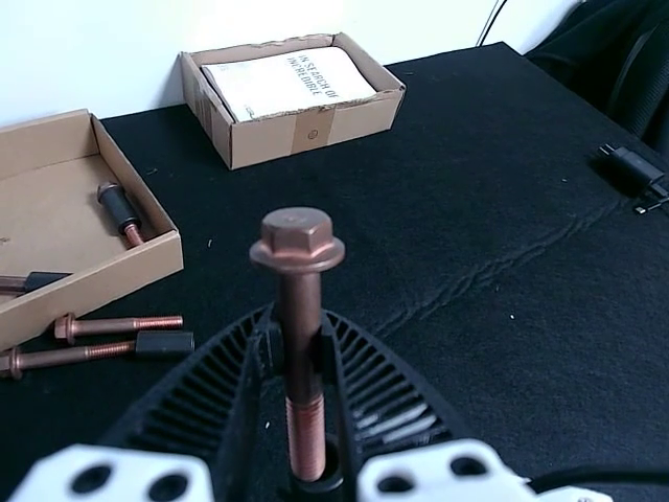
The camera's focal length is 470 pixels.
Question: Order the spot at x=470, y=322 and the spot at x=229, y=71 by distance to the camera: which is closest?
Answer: Looks like the spot at x=470, y=322.

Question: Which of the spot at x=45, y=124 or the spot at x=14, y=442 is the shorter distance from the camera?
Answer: The closer one is the spot at x=14, y=442.

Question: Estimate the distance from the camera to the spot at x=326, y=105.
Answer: The camera is 40.3 cm from the spot at x=326, y=105.

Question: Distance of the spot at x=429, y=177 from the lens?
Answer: Approximately 44.4 cm.

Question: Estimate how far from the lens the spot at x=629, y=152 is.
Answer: Its depth is about 49.7 cm.

